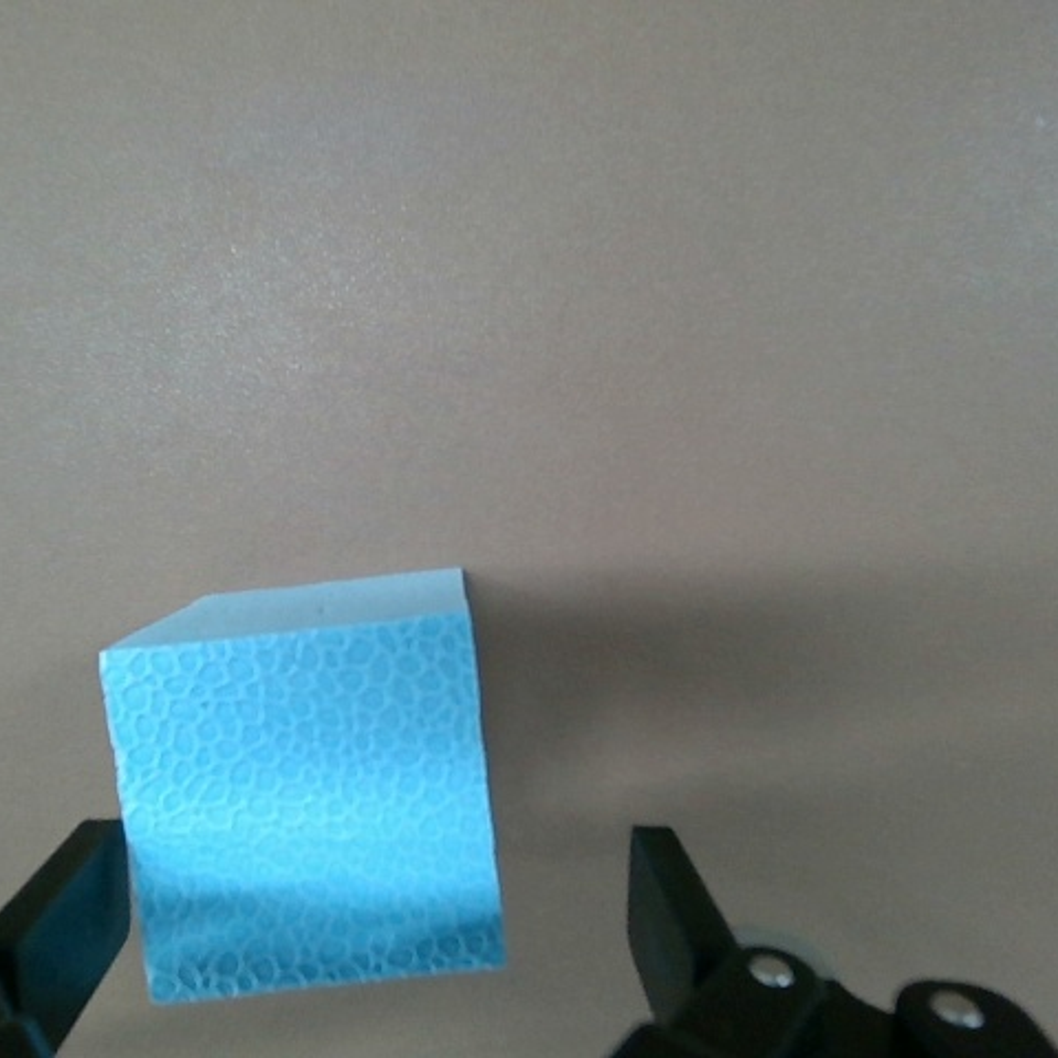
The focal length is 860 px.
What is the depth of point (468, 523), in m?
0.19
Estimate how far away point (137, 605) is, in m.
0.19
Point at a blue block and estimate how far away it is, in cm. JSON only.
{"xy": [296, 726], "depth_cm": 13.2}
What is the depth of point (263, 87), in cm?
18.6
